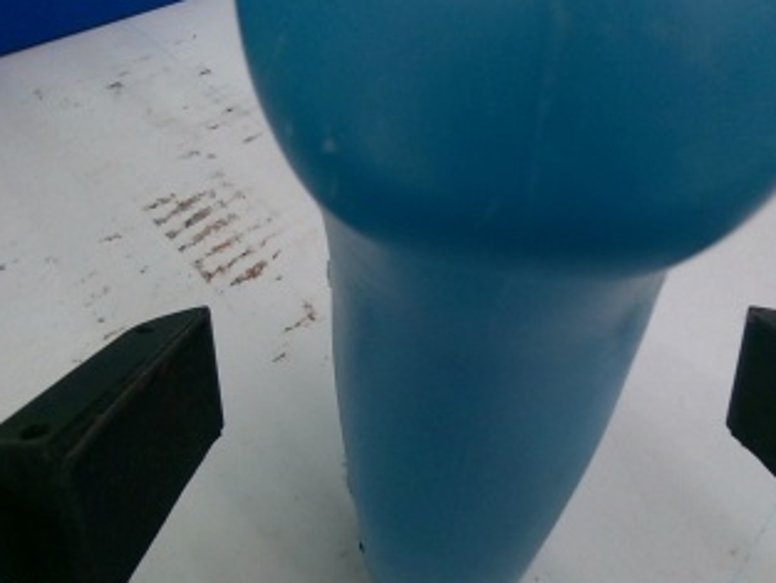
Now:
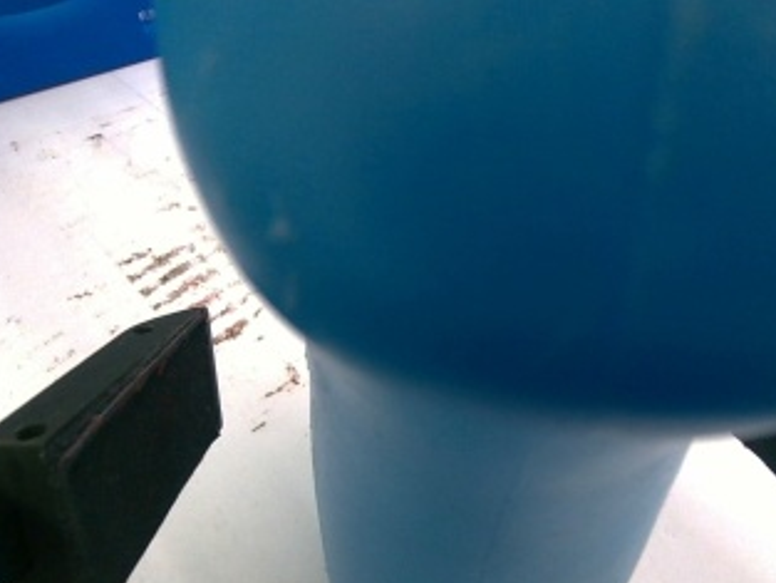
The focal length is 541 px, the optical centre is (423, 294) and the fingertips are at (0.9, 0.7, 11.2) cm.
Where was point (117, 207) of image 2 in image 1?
[140, 154]
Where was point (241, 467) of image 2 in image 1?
[265, 393]
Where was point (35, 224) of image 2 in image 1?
[64, 170]
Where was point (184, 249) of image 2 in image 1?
[205, 195]
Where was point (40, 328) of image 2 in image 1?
[76, 267]
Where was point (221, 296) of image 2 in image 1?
[241, 239]
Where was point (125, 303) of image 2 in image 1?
[152, 245]
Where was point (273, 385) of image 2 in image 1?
[292, 321]
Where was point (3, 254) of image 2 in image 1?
[36, 198]
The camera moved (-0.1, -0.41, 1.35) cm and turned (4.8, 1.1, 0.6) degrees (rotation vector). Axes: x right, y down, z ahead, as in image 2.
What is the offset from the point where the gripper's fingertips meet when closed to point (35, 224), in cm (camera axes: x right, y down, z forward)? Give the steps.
In image 1: (64, 170)
Lens distortion: small
Without the rotation = (64, 170) rotated by (-4.8, -1.1, -0.6) degrees = (53, 219)
Shift in x = 53 - 35 = 18 px
Pixels from centre = 53 - 423 = -370 px
Depth = (focal length · move right - pixels from centre · move ahead) / shift = (541 · (-0.1) - (-370) · 1.35) / 18 = (-54.1 - (-499.5)) / 18 = 445.4 / 18 = 24.7 cm
Right of the camera ≈ -17.9 cm
Down from the camera ≈ -3.2 cm
Offset = (right, down, depth) - fingertips = (-17.9, -3.2, 24.7) - (0.9, 0.7, 11.2) = (-18.8, -3.9, 13.5) cm
If I closed now, would that point be between the fingertips? no
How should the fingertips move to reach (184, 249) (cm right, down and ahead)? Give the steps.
In image 1: (205, 195)
Lens distortion: small
Without the rotation = (205, 195) rotated by (-4.8, -1.1, -0.6) degrees = (195, 243)
Shift in x = 195 - 184 = 11 px
Pixels from centre = 195 - 423 = -228 px
Depth = (focal length · move right - pixels from centre · move ahead) / shift = (541 · (-0.1) - (-228) · 1.35) / 11 = (-54.1 - (-307.8)) / 11 = 253.7 / 11 = 23.1 cm
Right of the camera = (x - centre x) · depth / focal length = (184 - 423) · 23.1 / 541 = -10.2 cm
Down from the camera = (y - centre y) · depth / focal length = (249 - 294) · 23.1 / 541 = -1.9 cm
Offset = (right, down, depth) - fingertips = (-10.2, -1.9, 23.1) - (0.9, 0.7, 11.2) = (-11.1, -2.6, 11.9) cm
If I closed now, would that point be between the fingertips? no
